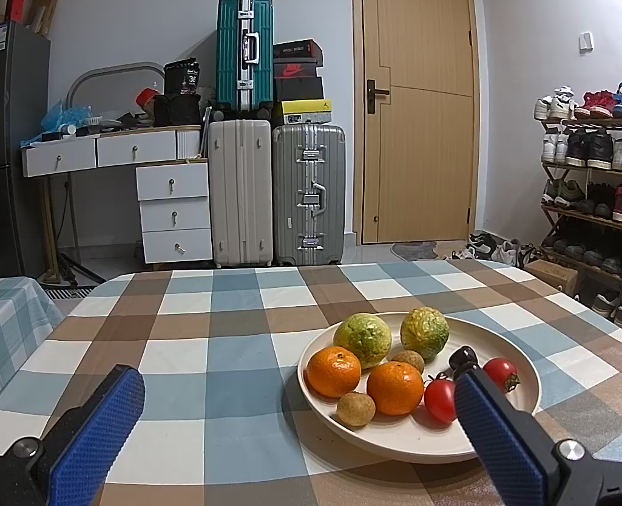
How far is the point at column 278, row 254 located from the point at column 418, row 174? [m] Close to 1.634 metres.
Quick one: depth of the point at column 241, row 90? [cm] The camera is 190.4 centimetres from the point at column 241, row 90.
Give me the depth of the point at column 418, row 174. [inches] It's about 122.4 inches away.
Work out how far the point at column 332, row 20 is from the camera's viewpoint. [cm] 257.3 centimetres, roughly.
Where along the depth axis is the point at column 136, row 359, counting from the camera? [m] 0.327 metres or so.
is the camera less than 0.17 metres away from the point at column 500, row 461 Yes.
